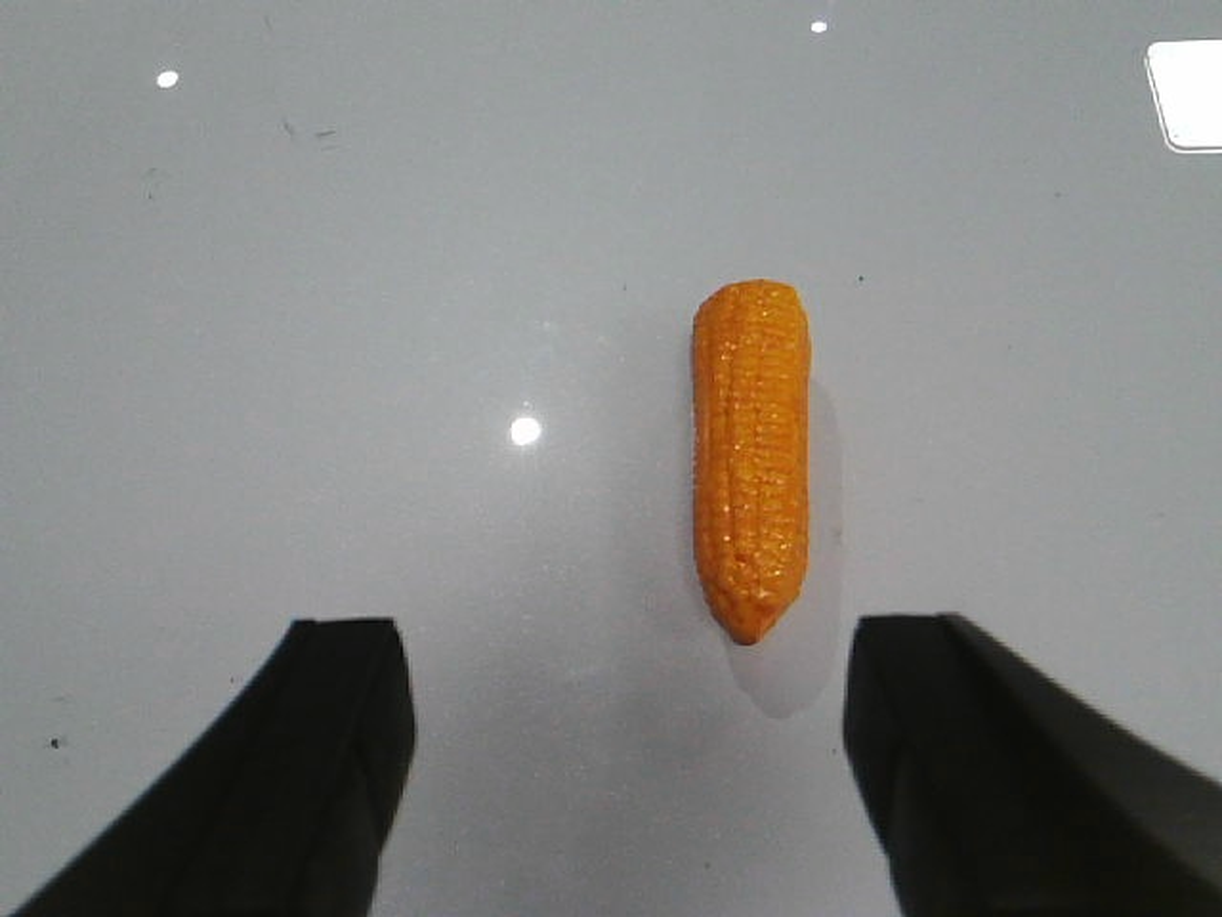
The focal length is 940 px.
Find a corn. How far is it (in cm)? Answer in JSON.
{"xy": [753, 339], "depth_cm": 33.2}
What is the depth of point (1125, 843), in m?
0.072
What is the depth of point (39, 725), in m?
0.336
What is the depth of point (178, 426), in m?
0.397
